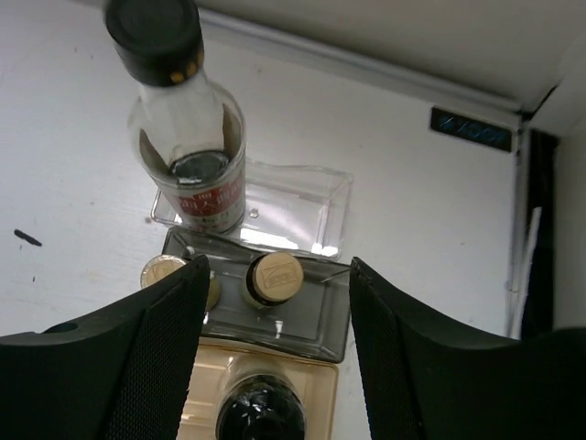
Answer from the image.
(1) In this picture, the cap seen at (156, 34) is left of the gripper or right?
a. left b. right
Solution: a
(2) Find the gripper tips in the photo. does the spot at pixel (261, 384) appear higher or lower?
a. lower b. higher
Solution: a
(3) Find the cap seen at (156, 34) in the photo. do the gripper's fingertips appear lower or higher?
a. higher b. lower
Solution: b
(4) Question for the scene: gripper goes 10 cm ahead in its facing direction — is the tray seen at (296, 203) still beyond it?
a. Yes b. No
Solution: a
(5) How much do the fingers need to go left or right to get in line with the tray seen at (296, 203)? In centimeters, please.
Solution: Right by 0.8 cm
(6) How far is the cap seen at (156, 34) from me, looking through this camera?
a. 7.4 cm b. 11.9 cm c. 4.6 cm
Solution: b
